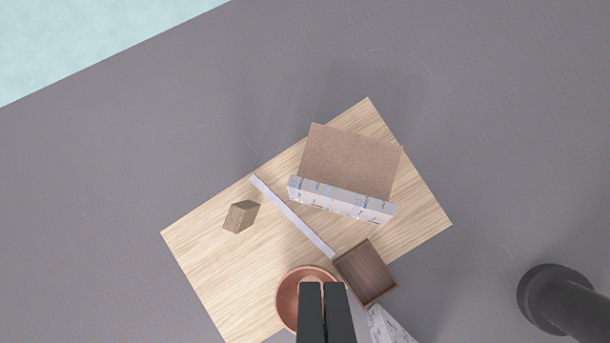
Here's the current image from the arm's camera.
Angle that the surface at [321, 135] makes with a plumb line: 90°
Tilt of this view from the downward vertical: 5°
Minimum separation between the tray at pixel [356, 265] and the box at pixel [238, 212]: 126 millimeters
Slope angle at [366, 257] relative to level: 0°
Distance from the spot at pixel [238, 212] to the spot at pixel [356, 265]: 186 millimeters
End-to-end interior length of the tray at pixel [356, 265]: 68 millimeters
